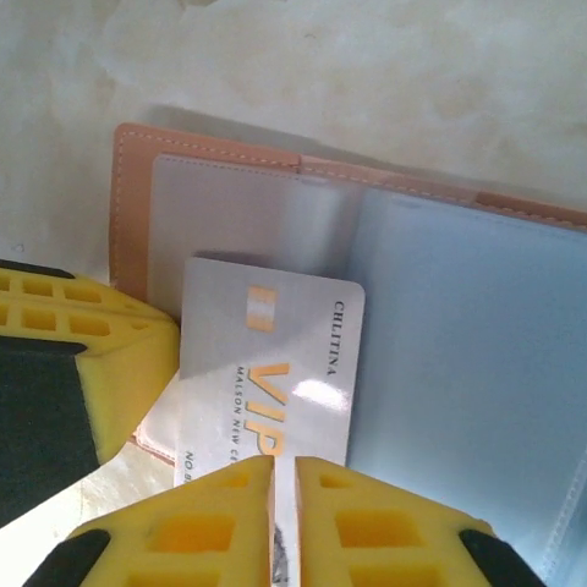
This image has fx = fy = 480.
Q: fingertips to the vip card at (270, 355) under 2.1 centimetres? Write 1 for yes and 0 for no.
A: 0
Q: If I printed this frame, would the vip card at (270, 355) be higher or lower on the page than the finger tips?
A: higher
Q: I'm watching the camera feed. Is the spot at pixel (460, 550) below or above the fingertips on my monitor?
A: below
